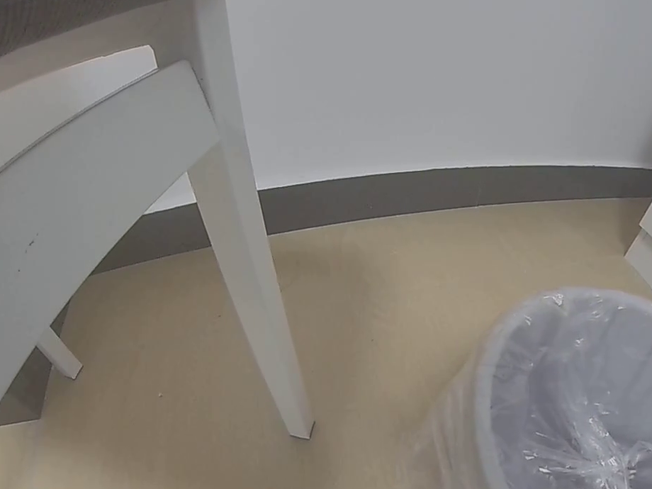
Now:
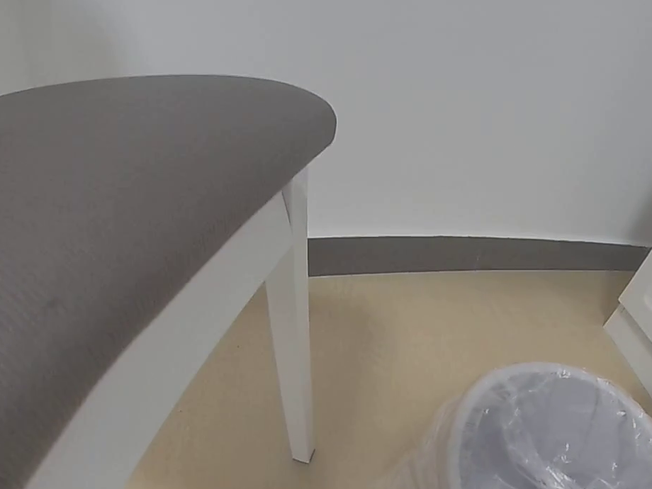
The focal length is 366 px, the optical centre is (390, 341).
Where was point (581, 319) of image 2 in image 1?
[599, 250]
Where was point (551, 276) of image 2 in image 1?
[561, 206]
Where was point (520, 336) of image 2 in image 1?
[535, 272]
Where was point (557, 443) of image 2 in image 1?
[602, 387]
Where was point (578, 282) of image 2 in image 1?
[591, 211]
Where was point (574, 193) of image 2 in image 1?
[578, 111]
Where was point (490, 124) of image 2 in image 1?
[476, 35]
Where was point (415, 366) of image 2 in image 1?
[421, 316]
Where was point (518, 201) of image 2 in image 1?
[517, 123]
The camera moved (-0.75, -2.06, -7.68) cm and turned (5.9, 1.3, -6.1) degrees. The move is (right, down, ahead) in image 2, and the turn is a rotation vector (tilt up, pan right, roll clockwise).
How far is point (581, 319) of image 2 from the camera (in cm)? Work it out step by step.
Same point in image 1: (599, 250)
Lens distortion: too large to triangulate
Depth: about 78.8 cm
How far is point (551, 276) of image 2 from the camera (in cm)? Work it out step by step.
Same point in image 1: (561, 206)
Lens distortion: too large to triangulate
Depth: about 88.2 cm
